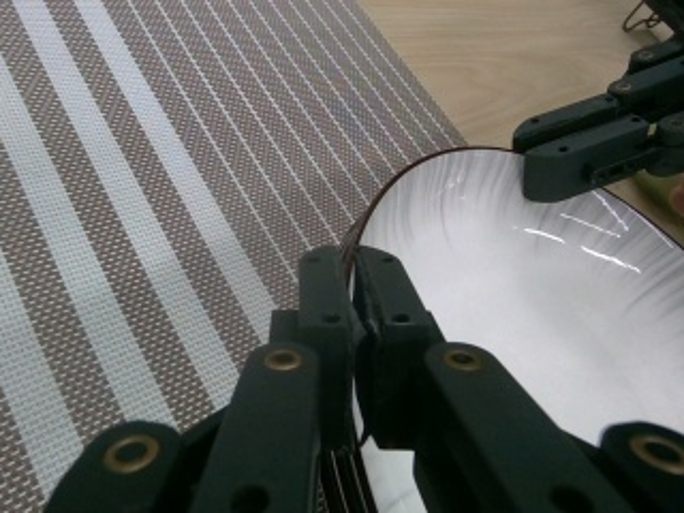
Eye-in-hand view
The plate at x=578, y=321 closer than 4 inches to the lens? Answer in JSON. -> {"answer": false}
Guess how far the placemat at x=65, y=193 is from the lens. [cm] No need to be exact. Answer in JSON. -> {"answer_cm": 14}
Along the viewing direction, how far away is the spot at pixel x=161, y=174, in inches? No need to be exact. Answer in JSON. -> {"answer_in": 6}
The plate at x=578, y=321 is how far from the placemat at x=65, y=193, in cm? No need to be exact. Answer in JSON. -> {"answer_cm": 21}
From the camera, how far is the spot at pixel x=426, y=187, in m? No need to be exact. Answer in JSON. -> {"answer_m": 0.16}
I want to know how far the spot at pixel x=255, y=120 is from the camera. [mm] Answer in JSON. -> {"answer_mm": 194}
